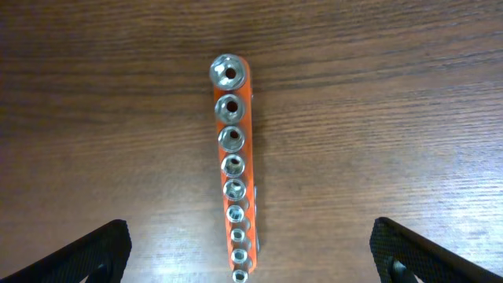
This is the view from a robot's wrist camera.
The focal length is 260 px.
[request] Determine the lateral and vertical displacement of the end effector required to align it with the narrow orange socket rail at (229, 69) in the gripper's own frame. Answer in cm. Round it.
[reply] 1 cm to the left; 5 cm up.
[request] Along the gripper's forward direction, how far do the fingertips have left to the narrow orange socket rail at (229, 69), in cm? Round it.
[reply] About 5 cm.
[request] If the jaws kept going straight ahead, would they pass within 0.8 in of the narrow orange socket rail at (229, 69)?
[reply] nope
